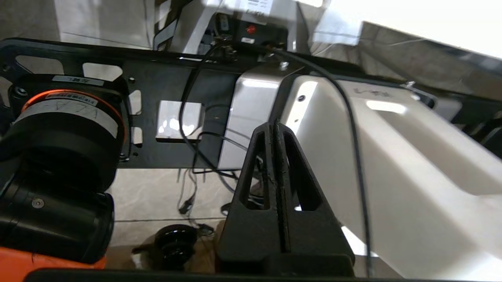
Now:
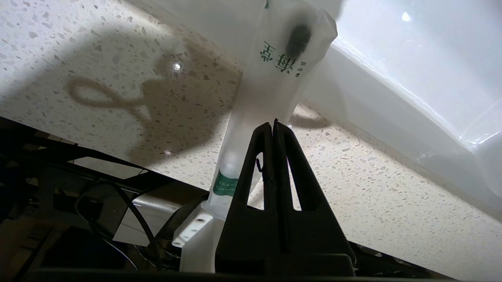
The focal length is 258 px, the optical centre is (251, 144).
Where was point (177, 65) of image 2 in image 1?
out of view
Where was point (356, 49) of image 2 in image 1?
out of view
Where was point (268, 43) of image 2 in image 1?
out of view
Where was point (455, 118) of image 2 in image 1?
out of view
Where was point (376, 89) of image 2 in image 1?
out of view
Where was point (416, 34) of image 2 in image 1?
out of view
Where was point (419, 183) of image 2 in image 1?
out of view
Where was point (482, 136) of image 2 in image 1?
out of view
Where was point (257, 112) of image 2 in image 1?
out of view
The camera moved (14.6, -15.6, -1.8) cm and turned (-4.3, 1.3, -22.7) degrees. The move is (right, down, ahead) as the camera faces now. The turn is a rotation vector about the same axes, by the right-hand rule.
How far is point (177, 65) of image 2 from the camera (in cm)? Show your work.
Same point in image 1: out of view, so can't triangulate
Depth by eye ≈ 14.7 cm
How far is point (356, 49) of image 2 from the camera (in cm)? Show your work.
Same point in image 1: out of view, so can't triangulate
Depth by eye ≈ 27.0 cm
